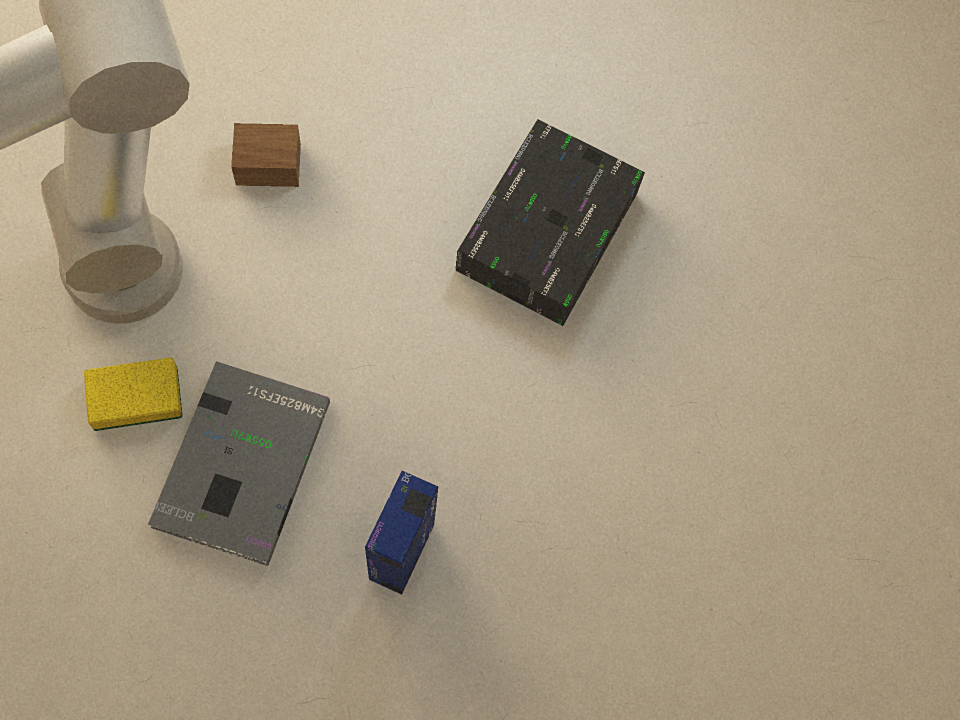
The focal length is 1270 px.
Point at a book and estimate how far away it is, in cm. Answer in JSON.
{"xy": [240, 463], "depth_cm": 145.9}
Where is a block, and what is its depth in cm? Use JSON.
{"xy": [266, 155], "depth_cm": 156.6}
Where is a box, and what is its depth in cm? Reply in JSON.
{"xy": [401, 532], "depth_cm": 127.9}
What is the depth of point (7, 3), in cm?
167.6
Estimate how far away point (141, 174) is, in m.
1.313
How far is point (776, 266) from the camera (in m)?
1.607
